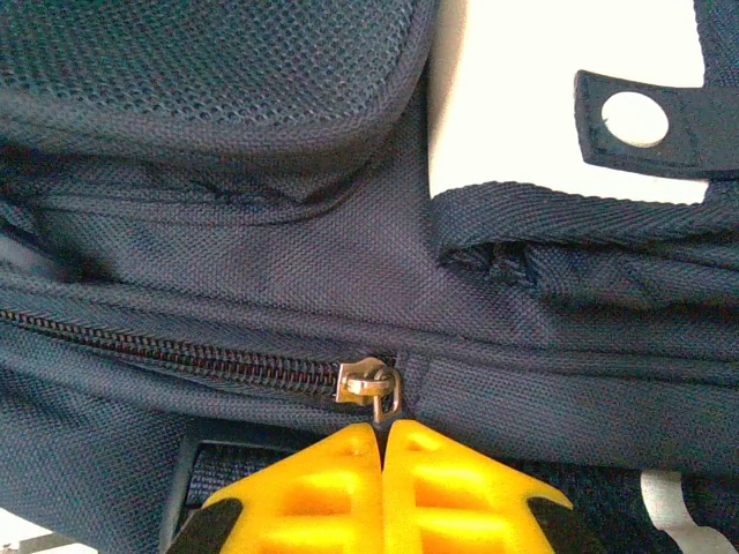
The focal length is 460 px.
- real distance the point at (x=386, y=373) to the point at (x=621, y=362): 1.9 inches
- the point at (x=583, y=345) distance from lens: 3.5 inches
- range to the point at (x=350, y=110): 3.1 inches
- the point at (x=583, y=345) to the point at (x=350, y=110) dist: 2.5 inches
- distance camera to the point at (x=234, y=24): 3.2 inches
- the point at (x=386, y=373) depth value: 3.6 inches
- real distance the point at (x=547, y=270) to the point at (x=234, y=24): 2.9 inches
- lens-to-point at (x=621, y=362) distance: 3.6 inches
